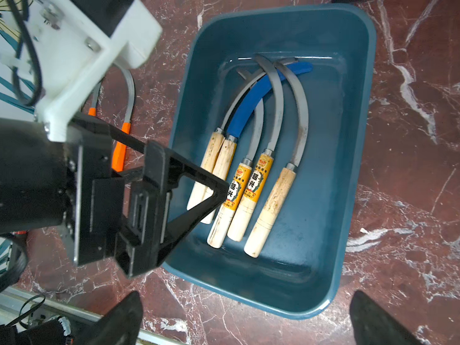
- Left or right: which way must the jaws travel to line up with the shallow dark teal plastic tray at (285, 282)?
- From what I can see, right.
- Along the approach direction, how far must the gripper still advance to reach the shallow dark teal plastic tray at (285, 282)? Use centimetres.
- Approximately 13.8 centimetres.
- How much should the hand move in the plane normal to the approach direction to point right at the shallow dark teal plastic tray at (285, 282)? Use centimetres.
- Move the gripper 5.5 centimetres right and 15.5 centimetres down.
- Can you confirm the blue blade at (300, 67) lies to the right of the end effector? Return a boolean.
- True
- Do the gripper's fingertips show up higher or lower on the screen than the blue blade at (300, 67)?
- In the photo, the gripper's fingertips appear lower than the blue blade at (300, 67).
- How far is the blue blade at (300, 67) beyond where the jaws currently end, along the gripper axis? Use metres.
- Around 0.307 metres forward.
